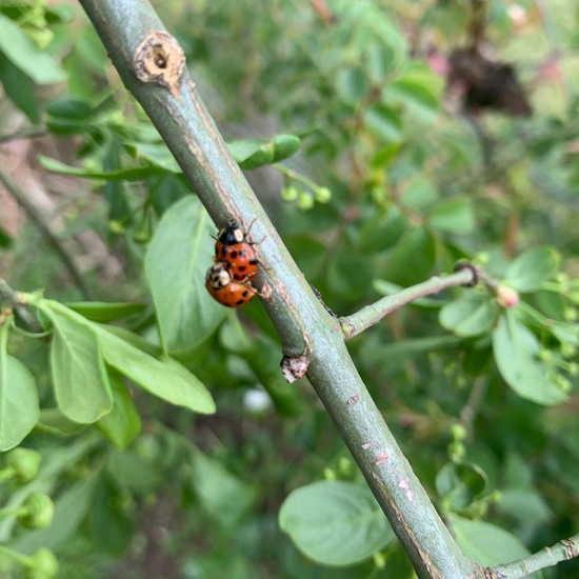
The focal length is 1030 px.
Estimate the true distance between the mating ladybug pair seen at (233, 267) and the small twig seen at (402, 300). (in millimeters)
23 mm

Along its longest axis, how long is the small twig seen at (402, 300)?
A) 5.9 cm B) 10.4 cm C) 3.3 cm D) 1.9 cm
D)

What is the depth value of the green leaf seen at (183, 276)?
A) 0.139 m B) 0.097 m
A)

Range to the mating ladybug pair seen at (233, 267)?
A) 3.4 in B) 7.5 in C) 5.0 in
C)

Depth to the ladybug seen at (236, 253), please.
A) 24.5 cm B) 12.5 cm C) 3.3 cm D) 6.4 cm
B)

